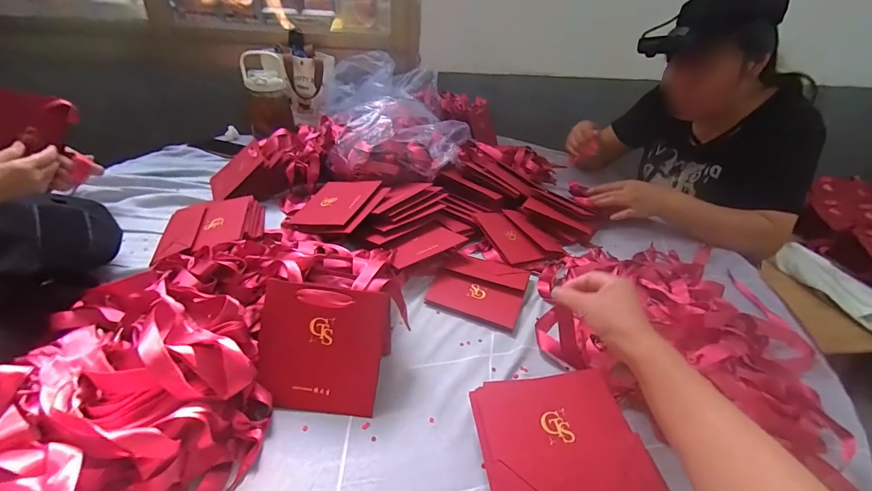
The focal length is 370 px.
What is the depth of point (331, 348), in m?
0.402
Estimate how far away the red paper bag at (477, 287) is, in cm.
58.0
